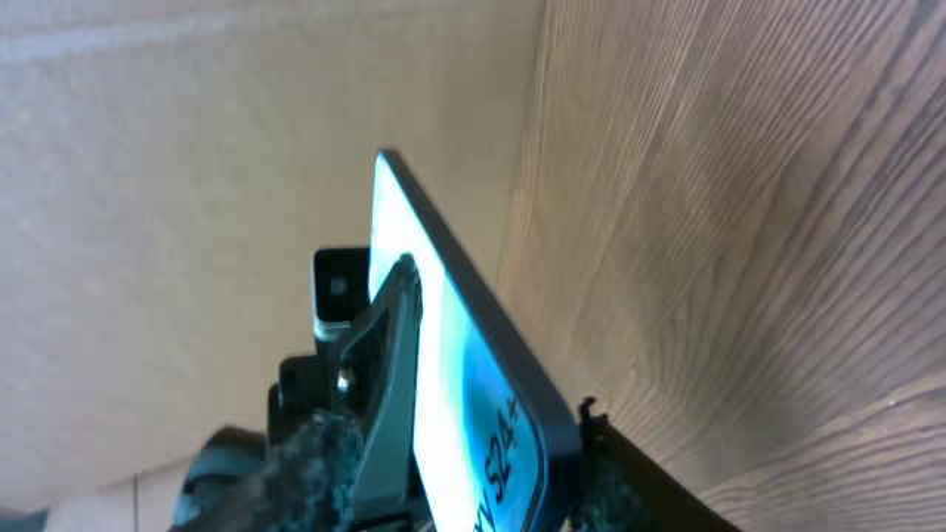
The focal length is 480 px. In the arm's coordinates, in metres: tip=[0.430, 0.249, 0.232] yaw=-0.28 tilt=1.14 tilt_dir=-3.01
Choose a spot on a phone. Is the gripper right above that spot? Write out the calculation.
Phone: pixel (497, 438)
Spot straight below the gripper: (494, 426)
Error right in the image ~ 0.002 m
Error up in the image ~ -0.002 m
Image right, in the arm's axes = (cos(yaw), sin(yaw)) = (cos(-0.28), sin(-0.28)) = (0.961, -0.276)
Image up, in the arm's axes = (-sin(yaw), cos(yaw)) = (0.276, 0.961)
Move = error right * image right + error up * image up = 0.002 * (0.961, -0.276) + (-0.002) * (0.276, 0.961) = (0.001, -0.002) m
Goal = tip + move = (0.430, 0.249) + (0.001, -0.002) = (0.431, 0.247) m
Length of the move = sqrt(0.001**2 + (-0.002)**2) = 0.002 m
Lined up (within 0.02 m)? 0.002 < 0.02, so yes
